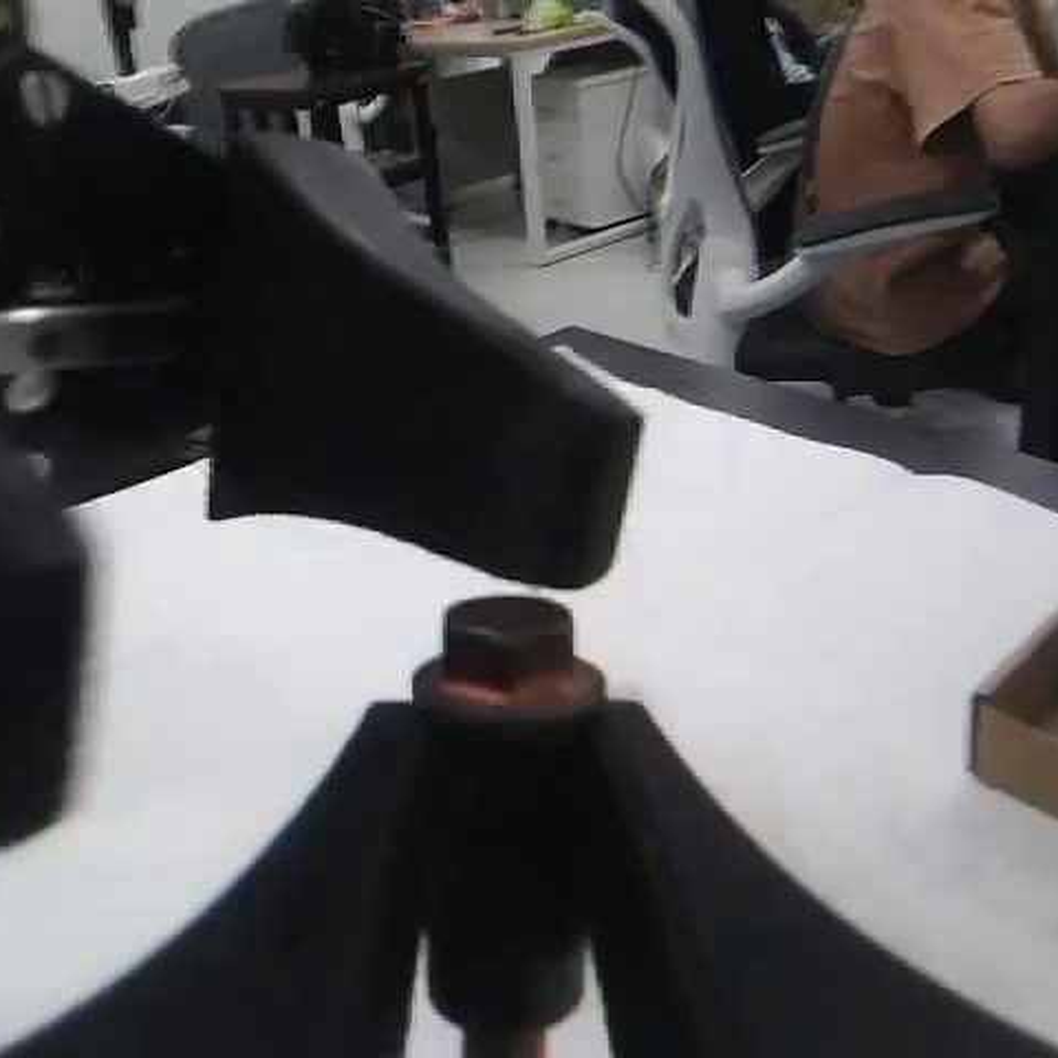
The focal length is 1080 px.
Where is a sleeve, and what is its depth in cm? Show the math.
Position in the image: (959, 49)
Edge pixels: (898, 76), (1026, 36)
Size in pixels = sqrt((1026 - 898)**2 + (76 - 36)**2) = 134 px
True size ~ 16.8 cm
Distance from the camera = focal length * true size / size in pixels = 1080 * 16.8 / 134 = 135.4 cm
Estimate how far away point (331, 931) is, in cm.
7.5
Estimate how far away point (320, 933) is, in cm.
7.4
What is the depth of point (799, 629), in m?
0.530
